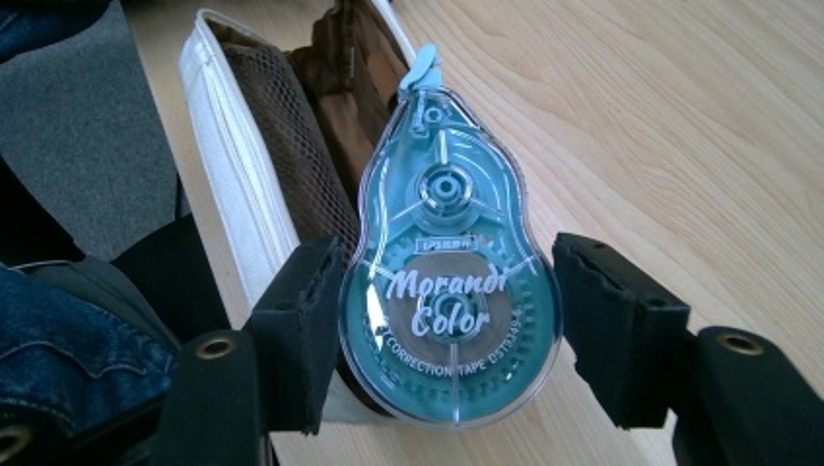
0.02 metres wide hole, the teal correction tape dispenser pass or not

No.

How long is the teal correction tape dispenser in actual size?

0.062 metres.

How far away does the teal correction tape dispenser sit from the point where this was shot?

0.084 metres.

